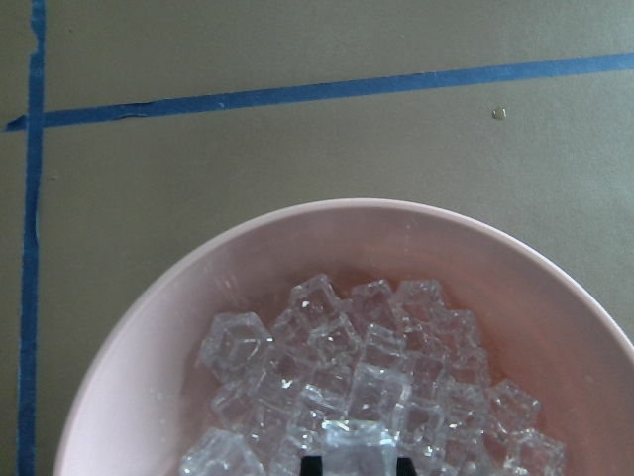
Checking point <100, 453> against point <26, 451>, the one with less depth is point <100, 453>.
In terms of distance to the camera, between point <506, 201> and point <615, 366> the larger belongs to point <506, 201>.
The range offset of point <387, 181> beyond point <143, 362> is 8.9 centimeters.
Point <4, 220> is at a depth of 26.9 centimeters.
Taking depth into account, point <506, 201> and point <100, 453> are 23.1 centimeters apart.
